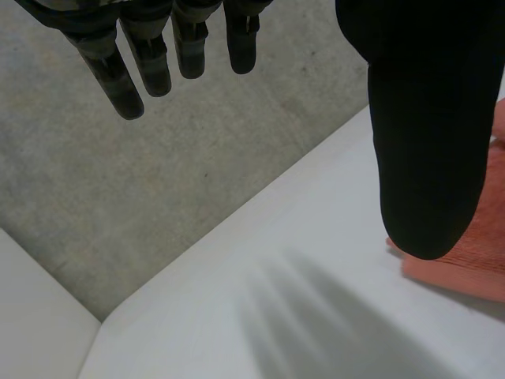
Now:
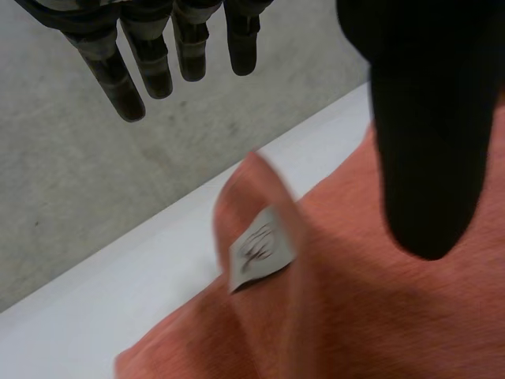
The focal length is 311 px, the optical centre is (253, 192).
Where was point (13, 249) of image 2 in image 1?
[192, 197]
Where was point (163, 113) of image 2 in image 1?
[296, 65]
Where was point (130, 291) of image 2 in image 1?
[327, 213]
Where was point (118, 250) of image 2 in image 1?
[279, 192]
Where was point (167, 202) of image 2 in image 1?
[306, 149]
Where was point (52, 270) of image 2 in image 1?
[221, 213]
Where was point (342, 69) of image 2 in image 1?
out of view
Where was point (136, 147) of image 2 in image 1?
[276, 100]
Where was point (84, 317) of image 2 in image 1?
[290, 235]
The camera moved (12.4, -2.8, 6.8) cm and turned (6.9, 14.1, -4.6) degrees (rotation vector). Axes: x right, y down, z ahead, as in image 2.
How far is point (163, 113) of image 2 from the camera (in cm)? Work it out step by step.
Match in image 1: (296, 65)
Lens distortion: small
Without the rotation = (296, 65) rotated by (-6.9, -14.1, 4.6) degrees = (227, 108)
Parallax in x = 227 - 163 = 64 px
Pixels from centre = 227 - 253 = -26 px
Depth = (focal length * move right - pixels from centre * move ahead) / parallax = (311 * 12.4 - (-26) * 6.8) / 64 = (3856.4 - (-176.8)) / 64 = 4033.2 / 64 = 63.0 cm
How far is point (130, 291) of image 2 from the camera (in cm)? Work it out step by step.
Match in image 1: (327, 213)
Lens distortion: small
Without the rotation = (327, 213) rotated by (-6.9, -14.1, 4.6) degrees = (246, 253)
Parallax in x = 246 - 130 = 116 px
Pixels from centre = 246 - 253 = -7 px
Depth = (focal length * move right - pixels from centre * move ahead) / parallax = (311 * 12.4 - (-7) * 6.8) / 116 = (3856.4 - (-47.6)) / 116 = 3904 / 116 = 33.7 cm
